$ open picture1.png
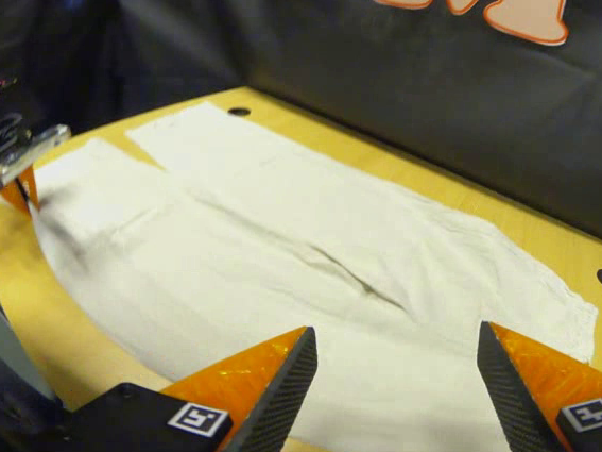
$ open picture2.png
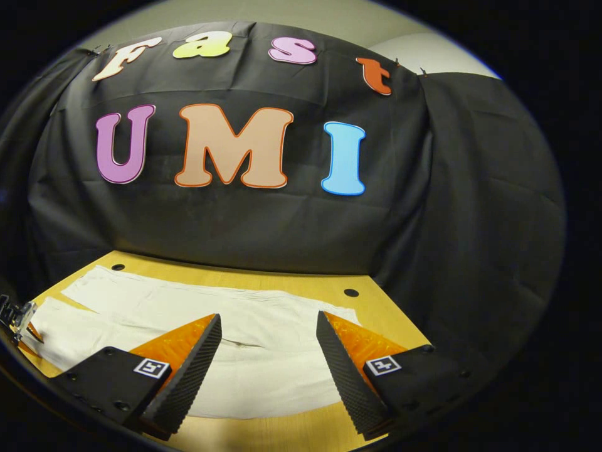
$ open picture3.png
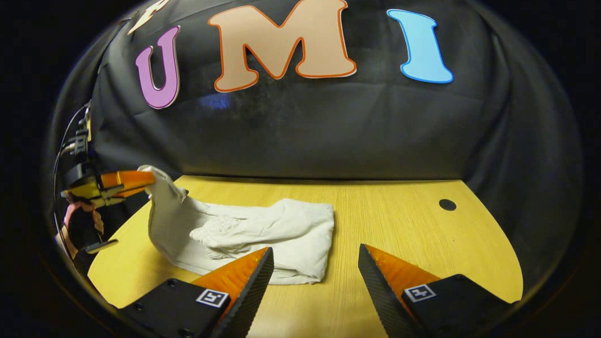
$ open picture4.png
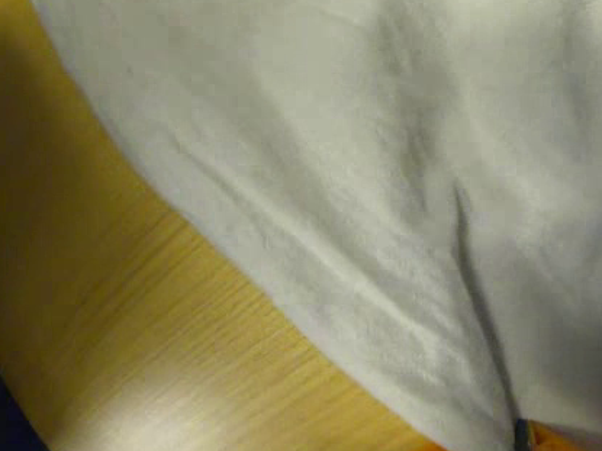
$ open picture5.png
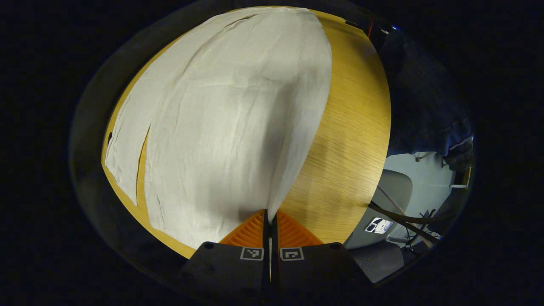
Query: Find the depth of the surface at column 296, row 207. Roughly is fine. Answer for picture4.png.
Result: Depth: 14 cm.
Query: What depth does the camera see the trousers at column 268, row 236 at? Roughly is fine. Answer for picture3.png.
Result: The camera is 32 cm from the trousers at column 268, row 236.
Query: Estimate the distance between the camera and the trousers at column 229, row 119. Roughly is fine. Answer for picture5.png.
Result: Somewhere near 14 cm.
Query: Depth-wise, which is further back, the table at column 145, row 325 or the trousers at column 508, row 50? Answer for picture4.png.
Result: The more distant is the table.
